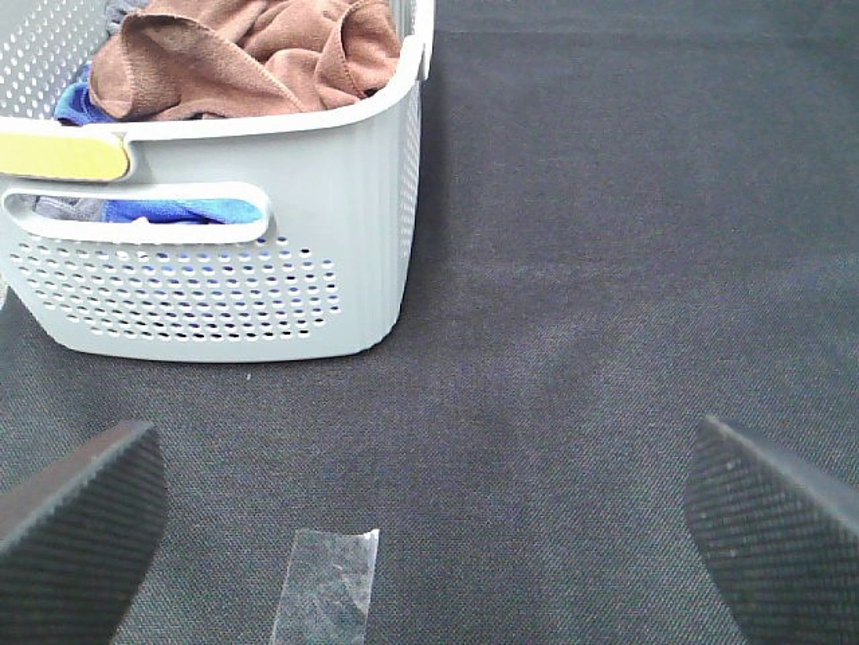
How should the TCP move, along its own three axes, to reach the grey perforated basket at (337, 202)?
left by 4.0 centimeters, up by 0.1 centimeters, forward by 21.0 centimeters
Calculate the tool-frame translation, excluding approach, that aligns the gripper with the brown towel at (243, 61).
left by 11.1 centimeters, up by 6.0 centimeters
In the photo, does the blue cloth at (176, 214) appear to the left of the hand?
yes
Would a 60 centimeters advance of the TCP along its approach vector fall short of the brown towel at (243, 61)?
no
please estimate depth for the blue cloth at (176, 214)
approximately 35.9 centimeters
